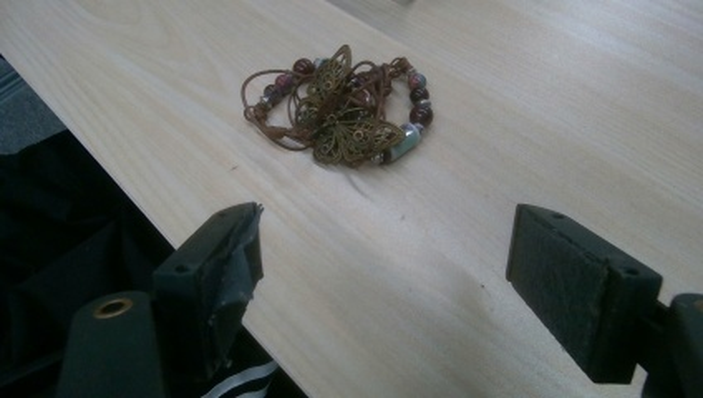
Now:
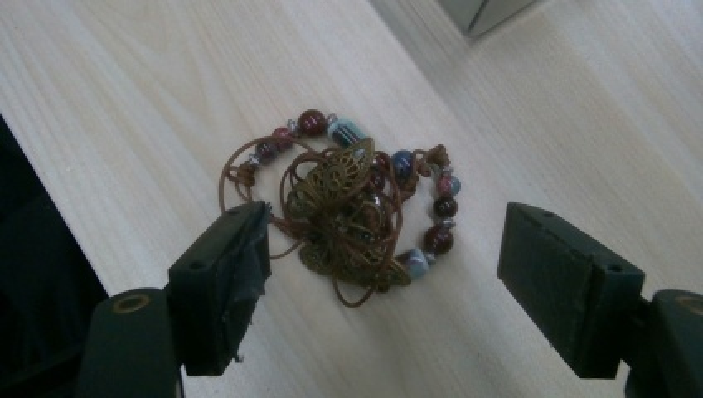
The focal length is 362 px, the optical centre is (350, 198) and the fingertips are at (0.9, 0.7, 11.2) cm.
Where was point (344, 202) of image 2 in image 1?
[338, 97]
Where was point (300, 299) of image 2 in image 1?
[320, 189]
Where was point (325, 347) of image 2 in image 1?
[350, 222]
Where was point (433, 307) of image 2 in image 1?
[437, 171]
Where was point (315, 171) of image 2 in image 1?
[312, 85]
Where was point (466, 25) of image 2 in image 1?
out of view
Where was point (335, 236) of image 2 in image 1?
[337, 123]
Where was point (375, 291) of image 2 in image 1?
[380, 164]
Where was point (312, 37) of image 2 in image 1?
[292, 25]
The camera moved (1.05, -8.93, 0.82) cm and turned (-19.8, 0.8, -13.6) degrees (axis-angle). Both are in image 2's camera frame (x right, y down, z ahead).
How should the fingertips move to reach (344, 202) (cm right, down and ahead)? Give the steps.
Match in image 1: (338, 97)
Lens distortion: small
With the camera's turn undone = (338, 97) rotated by (19.8, -0.8, 13.6) degrees = (375, -59)
Disparity in y = -59 - 202 = -261 px
Pixels from centre = -59 - 198 = -257 px
Depth = (focal length * move down - pixels from centre * move ahead) / disparity = (362 * (-8.93) - (-257) * 0.82) / (-261) = (-3232.66 - (-210.74)) / (-261) = -3021.92 / (-261) = 11.6 cm
Right of the camera = (x - centre x) * depth / focal length = (344 - 350) * 11.6 / 362 = -0.2 cm
Down from the camera = (y - centre y) * depth / focal length = (202 - 198) * 11.6 / 362 = 0.1 cm
From the fingertips = (right, down, depth) - fingertips = (-0.2, 0.1, 11.6) - (0.9, 0.7, 11.2) = (-1.1, -0.6, 0.4) cm
Between the fingers? maybe
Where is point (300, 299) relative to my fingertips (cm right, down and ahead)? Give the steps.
Match in image 1: (320, 189)
Lens distortion: small
With the camera's turn undone = (320, 189) rotated by (19.8, -0.8, 13.6) degrees = (331, 50)
Disparity in y = 50 - 299 = -249 px
Pixels from centre = 50 - 198 = -148 px
Depth = (focal length * move down - pixels from centre * move ahead) / disparity = (362 * (-8.93) - (-148) * 0.82) / (-249) = (-3232.66 - (-121.36)) / (-249) = -3111.3 / (-249) = 12.5 cm
Right of the camera = (x - centre x) * depth / focal length = (300 - 350) * 12.5 / 362 = -1.7 cm
Down from the camera = (y - centre y) * depth / focal length = (299 - 198) * 12.5 / 362 = 3.5 cm
From the fingertips = (right, down, depth) - fingertips = (-1.7, 3.5, 12.5) - (0.9, 0.7, 11.2) = (-2.6, 2.8, 1.3) cm
Between the fingers? no
